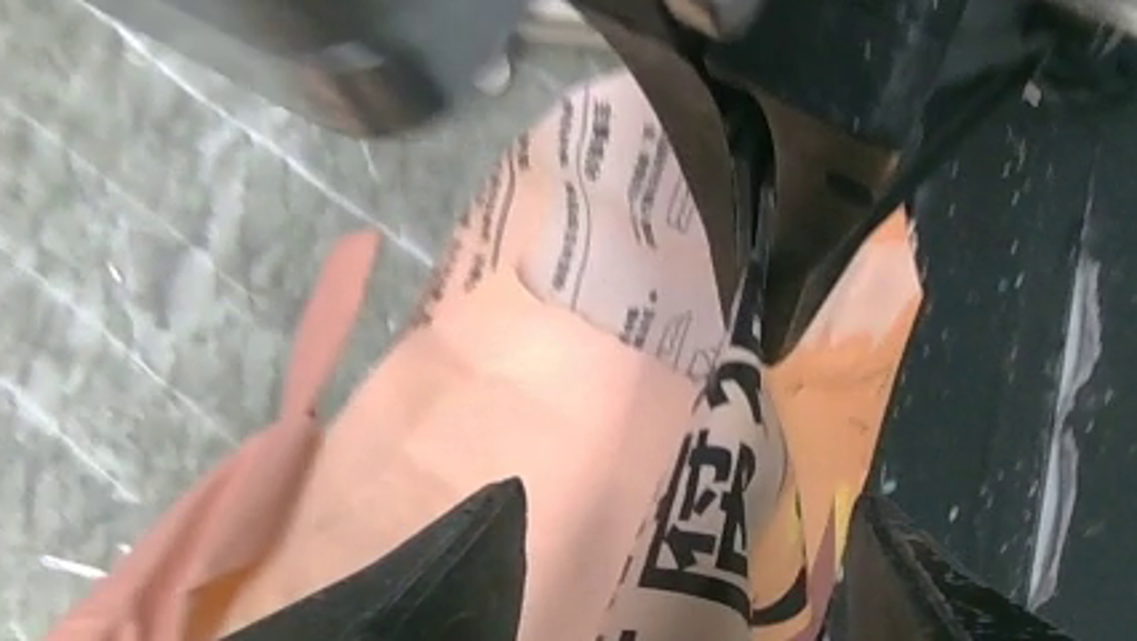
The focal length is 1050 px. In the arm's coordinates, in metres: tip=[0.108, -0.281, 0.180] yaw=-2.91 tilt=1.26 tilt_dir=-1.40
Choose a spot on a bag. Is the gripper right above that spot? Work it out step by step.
Bag: at (692, 476)
Where the gripper would land: (679, 530)
Error right in the picture ≈ 0.002 m
Error up in the picture ≈ 0.009 m
Picture right, in the arm's axes = (cos(yaw), sin(yaw)) = (cos(-2.91), sin(-2.91)) = (-0.973, -0.230)
Picture up, in the arm's axes = (-sin(yaw), cos(yaw)) = (0.230, -0.973)
Move = error right × picture right + error up × picture up = 0.002 × (-0.973, -0.230) + 0.009 × (0.230, -0.973) = (0.000, -0.009) m
Target = tip + move = (0.108, -0.281) + (0.000, -0.009) = (0.108, -0.290) m
Length of the move = √(0.000² + (-0.009)²) = 0.009 m
Lined up (within 0.02 m)? 0.009 < 0.02, so yes
